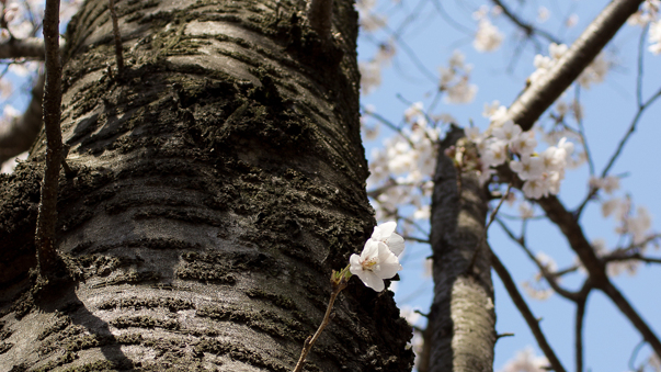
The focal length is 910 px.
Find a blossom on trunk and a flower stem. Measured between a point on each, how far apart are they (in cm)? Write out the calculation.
Blossom on trunk: pixel (378, 257), depth ≈ 50.1 cm
Flower stem: pixel (318, 334), depth ≈ 44.0 cm
Offset across the image ≈ 4.8 cm
Depth offset = 50.1 - 44.0 = 6.1 cm
Straight-line distance = √(offset across the image² + depth offset²) = √(4.8² + 6.1²) = 7.8 cm
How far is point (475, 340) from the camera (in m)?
0.81
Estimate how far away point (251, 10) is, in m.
0.65
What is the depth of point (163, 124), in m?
0.55
